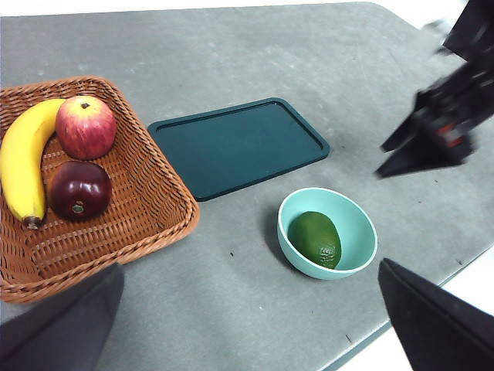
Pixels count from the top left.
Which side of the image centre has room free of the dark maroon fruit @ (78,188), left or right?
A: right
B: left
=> A
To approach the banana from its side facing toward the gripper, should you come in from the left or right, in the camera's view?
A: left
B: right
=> B
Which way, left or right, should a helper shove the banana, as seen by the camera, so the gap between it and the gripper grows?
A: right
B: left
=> B
